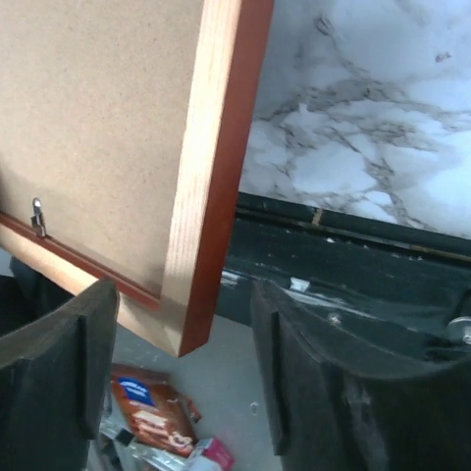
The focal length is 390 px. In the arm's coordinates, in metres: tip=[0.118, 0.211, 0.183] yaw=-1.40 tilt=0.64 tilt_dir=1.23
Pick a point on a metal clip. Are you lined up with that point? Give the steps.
Metal clip: pixel (37, 221)
Where the gripper would land if it went straight down: (185, 288)
Error right in the image ≈ -0.106 m
Error up in the image ≈ -0.008 m (measured in the arm's xy plane; from this camera angle, the point appears above the landing spot)
Image right, in the arm's axes = (cos(yaw), sin(yaw)) = (cos(-1.40), sin(-1.40)) = (0.170, -0.985)
Image up, in the arm's axes = (-sin(yaw), cos(yaw)) = (0.985, 0.170)
Move = error right × image right + error up × image up = -0.106 × (0.170, -0.985) + (-0.008) × (0.985, 0.170) = (-0.026, 0.103) m
New position = tip + move = (0.118, 0.211) + (-0.026, 0.103) = (0.092, 0.314) m
Length of the move = √((-0.026)² + 0.103²) = 0.106 m
Lined up (within 0.02 m)? 0.106 ≥ 0.02, so no
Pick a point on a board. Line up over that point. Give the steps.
Board: pixel (110, 108)
Where the gripper would land if it went straight down: (185, 288)
Error right in the image ≈ -0.063 m
Error up in the image ≈ 0.052 m
Image right, in the arm's axes = (cos(yaw), sin(yaw)) = (cos(-1.40), sin(-1.40)) = (0.170, -0.985)
Image up, in the arm's axes = (-sin(yaw), cos(yaw)) = (0.985, 0.170)
Move = error right × image right + error up × image up = -0.063 × (0.170, -0.985) + 0.052 × (0.985, 0.170) = (0.041, 0.071) m
New position = tip + move = (0.118, 0.211) + (0.041, 0.071) = (0.159, 0.282) m
Length of the move = √(0.041² + 0.071²) = 0.082 m
Lined up already (within 0.02 m)? 0.082 ≥ 0.02, so no
